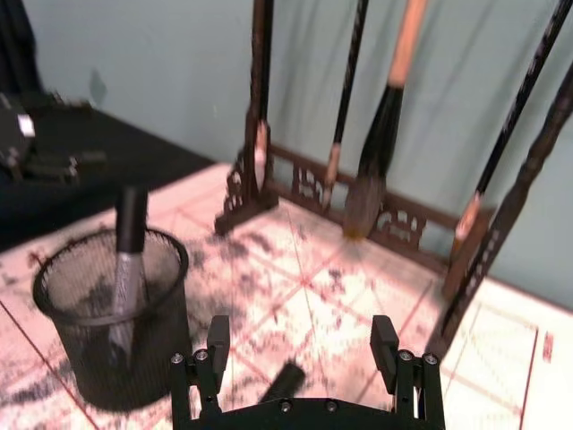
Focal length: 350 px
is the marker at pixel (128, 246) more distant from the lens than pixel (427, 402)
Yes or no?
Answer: yes
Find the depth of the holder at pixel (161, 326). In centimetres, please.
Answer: 22
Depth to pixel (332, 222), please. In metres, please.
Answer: 0.36
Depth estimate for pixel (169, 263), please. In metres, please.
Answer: 0.25
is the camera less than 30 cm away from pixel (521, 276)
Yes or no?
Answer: no
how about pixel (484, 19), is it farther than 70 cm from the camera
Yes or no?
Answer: no
